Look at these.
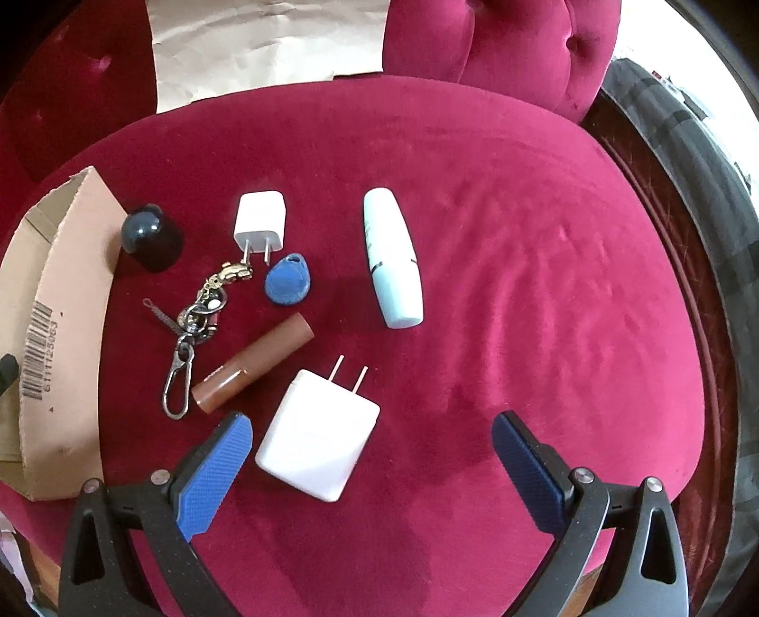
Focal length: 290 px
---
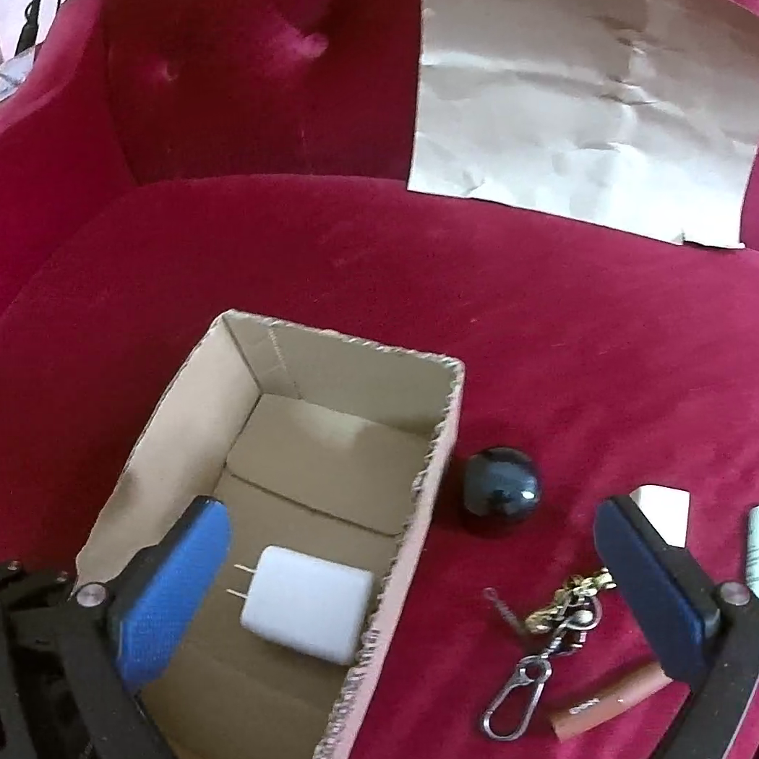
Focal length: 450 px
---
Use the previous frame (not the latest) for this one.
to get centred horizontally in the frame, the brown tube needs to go right.
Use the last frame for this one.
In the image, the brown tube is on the right.
